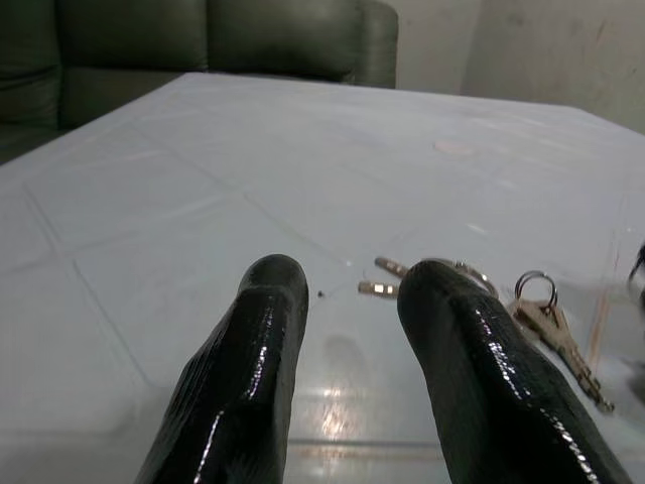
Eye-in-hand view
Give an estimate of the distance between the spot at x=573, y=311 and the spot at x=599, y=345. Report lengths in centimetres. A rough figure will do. It's about 2 centimetres.
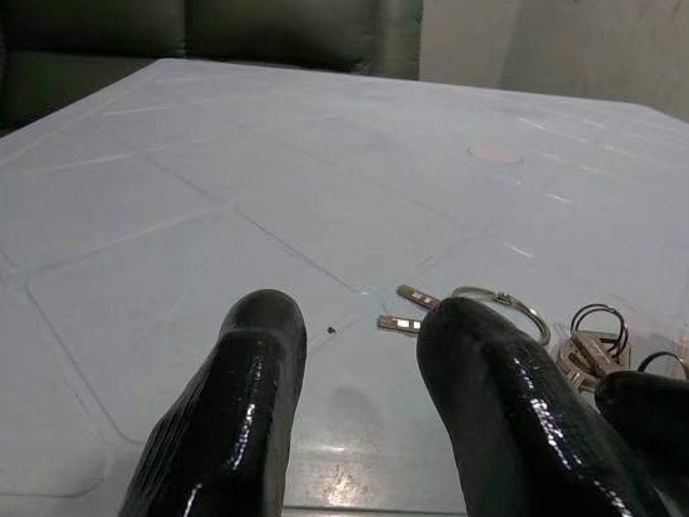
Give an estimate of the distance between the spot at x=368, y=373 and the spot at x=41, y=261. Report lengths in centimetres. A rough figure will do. It's about 15 centimetres.
